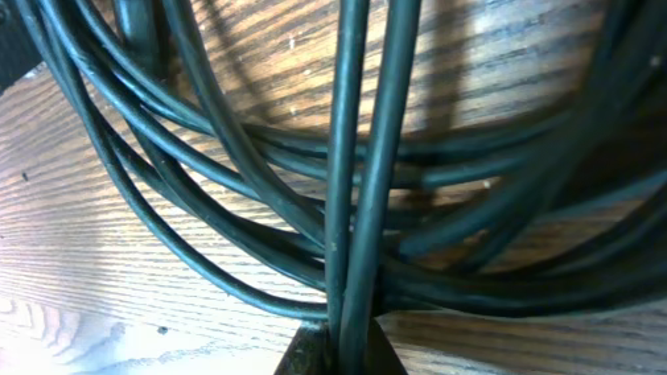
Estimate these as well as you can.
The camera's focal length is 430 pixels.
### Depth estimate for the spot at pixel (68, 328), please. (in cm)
25.9

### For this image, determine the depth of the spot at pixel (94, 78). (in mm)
100

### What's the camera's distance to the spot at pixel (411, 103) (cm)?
7.5

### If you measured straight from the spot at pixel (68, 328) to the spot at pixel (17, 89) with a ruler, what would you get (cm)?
15.4

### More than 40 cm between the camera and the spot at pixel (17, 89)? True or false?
False

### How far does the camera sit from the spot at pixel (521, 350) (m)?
0.081

